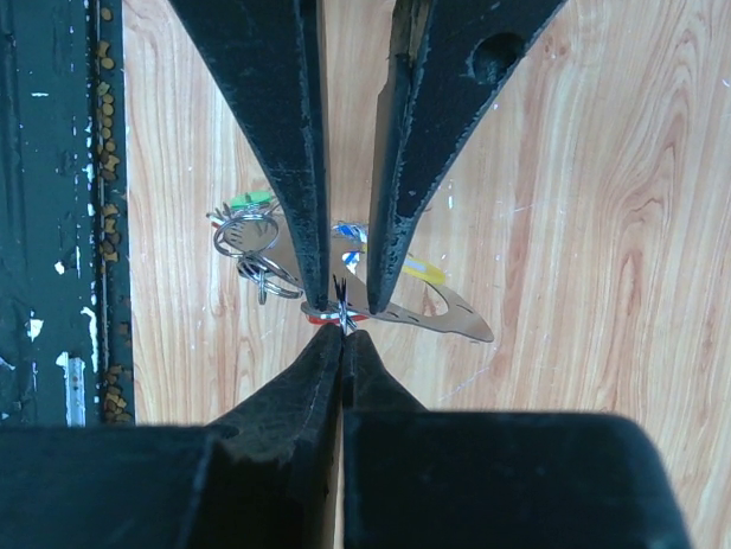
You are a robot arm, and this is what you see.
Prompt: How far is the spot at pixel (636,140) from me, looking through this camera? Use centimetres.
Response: 36.2 centimetres.

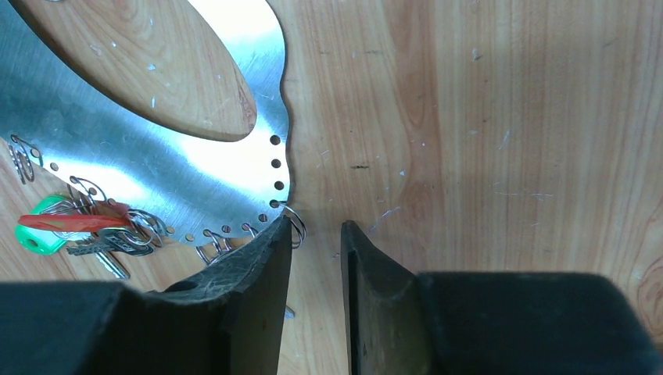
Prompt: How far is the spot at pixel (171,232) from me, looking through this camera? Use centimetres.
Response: 16.1 centimetres.

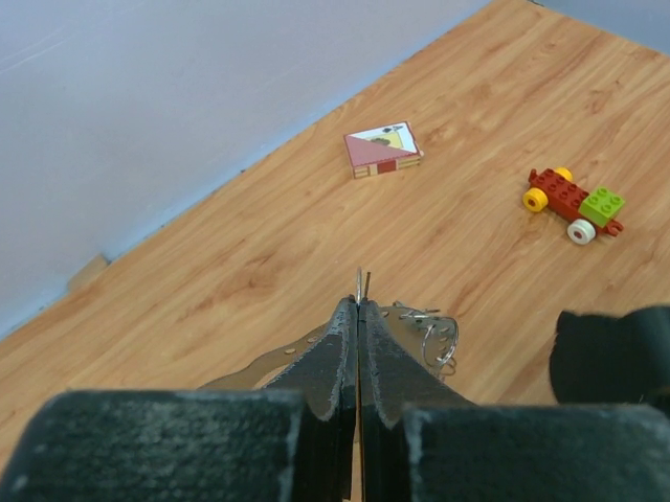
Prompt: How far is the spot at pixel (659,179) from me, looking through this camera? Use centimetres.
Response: 52.8 centimetres.

